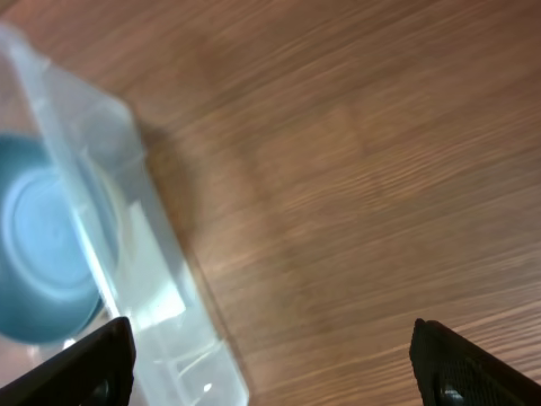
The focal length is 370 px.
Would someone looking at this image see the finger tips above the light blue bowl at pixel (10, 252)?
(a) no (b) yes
a
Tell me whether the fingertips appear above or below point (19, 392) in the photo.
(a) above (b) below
a
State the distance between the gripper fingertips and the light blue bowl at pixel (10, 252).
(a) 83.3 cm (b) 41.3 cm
b
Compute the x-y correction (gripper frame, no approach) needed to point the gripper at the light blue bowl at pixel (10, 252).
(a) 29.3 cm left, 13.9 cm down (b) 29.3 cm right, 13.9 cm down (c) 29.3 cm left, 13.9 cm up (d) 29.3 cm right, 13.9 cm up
a
